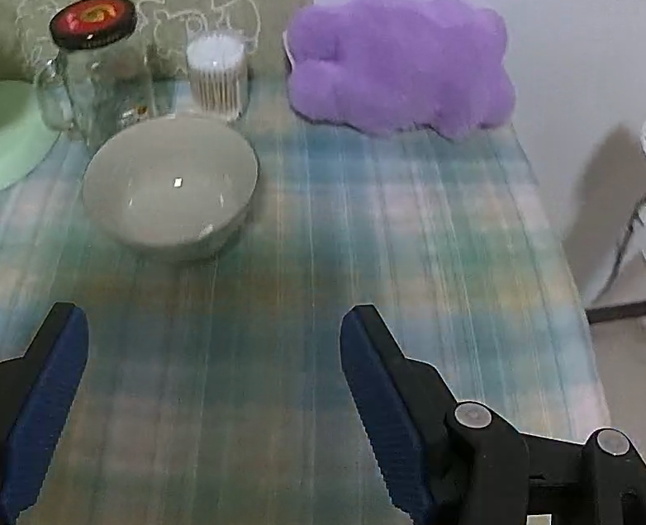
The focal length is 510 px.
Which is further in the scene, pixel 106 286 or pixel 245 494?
pixel 106 286

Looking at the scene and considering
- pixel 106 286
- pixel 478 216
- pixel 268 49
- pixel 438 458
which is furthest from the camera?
pixel 268 49

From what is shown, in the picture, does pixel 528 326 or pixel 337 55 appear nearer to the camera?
pixel 528 326

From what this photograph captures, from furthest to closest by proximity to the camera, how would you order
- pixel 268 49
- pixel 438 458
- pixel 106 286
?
pixel 268 49, pixel 106 286, pixel 438 458

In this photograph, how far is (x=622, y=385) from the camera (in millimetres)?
1121

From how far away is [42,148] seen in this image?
421 mm

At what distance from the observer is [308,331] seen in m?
0.357

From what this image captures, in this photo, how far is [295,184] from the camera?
43.0 cm

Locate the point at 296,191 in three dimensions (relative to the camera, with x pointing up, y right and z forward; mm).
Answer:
(59, -22, 427)

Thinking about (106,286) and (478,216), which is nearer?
(106,286)

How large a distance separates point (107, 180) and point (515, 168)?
0.367m

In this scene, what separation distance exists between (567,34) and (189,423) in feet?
1.791

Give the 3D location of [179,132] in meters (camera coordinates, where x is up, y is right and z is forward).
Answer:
(0.099, -0.109, 0.370)

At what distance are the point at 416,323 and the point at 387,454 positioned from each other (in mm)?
281

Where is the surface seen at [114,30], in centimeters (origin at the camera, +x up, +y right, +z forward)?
(16.9, -14.9, 32.1)

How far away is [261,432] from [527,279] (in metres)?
0.239

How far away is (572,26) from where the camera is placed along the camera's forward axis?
0.488 m

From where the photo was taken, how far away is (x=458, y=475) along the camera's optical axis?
7.7cm

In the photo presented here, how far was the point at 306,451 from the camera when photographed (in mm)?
310

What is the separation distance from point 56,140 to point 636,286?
122.5 cm

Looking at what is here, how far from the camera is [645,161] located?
2.258 ft

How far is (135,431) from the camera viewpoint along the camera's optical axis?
30.2 cm

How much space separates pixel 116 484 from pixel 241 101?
350mm
